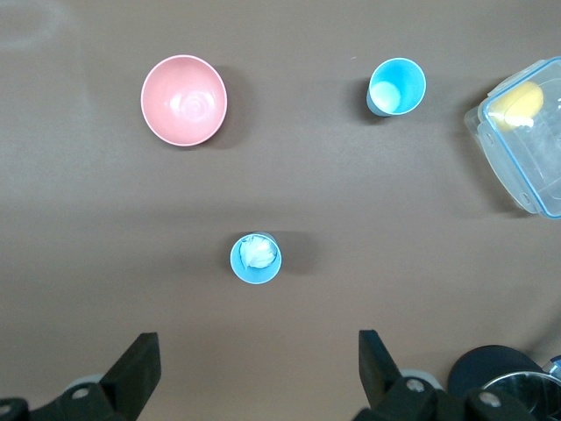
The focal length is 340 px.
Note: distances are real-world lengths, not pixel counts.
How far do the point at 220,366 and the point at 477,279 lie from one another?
47.6 cm

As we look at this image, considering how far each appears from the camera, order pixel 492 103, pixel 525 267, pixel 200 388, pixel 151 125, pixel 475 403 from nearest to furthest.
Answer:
pixel 475 403, pixel 492 103, pixel 151 125, pixel 525 267, pixel 200 388

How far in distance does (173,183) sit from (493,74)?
550mm

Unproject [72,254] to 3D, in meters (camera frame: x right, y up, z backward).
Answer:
(-0.381, -0.078, -0.610)

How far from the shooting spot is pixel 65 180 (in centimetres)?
59.4

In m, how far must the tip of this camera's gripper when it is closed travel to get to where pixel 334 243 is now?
0.425

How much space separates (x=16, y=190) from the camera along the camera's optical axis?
0.601m

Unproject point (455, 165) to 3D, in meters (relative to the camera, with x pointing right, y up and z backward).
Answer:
(0.281, 0.076, -0.549)

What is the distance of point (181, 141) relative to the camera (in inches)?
21.41

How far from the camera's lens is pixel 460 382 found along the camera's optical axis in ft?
1.818

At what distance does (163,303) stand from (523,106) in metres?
0.659

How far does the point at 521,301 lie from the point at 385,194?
29.6cm

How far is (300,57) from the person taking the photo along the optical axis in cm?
54.5

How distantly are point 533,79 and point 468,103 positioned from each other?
8.7 cm

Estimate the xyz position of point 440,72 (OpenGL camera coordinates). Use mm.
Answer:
(250, 221, -534)

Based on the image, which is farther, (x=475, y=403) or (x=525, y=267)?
(x=525, y=267)

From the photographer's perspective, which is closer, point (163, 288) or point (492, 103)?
point (492, 103)

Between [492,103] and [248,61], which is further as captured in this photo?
[248,61]

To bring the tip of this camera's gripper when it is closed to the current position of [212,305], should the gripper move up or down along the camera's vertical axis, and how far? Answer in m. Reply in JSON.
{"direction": "down", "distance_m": 0.108}

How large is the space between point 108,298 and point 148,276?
0.295 feet

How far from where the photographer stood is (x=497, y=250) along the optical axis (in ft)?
1.840

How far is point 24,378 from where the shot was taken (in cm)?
64.5

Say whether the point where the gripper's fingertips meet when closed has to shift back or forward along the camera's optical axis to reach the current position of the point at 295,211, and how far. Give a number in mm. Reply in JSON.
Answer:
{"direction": "forward", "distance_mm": 412}

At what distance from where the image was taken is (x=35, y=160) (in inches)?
23.34

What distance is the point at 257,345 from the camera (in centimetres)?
60.9

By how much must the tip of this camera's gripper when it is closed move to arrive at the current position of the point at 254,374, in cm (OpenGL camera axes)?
(-4.0, -23.6, -45.2)

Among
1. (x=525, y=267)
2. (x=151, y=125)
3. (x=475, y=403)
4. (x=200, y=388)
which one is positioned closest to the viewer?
(x=475, y=403)
